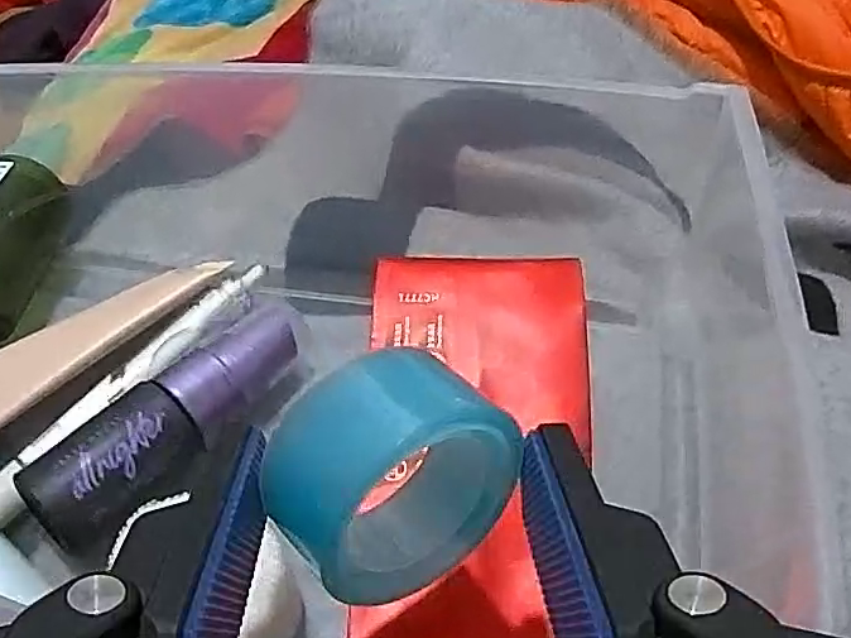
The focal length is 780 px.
I'm about to grab the teal translucent tape roll. How wide is it, in cm?
3.4 cm
